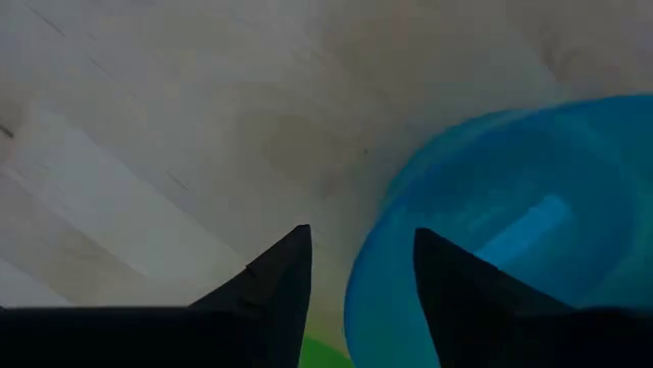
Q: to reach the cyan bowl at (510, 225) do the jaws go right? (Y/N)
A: Y.
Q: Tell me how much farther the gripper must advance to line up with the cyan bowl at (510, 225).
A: 0.7 inches more.
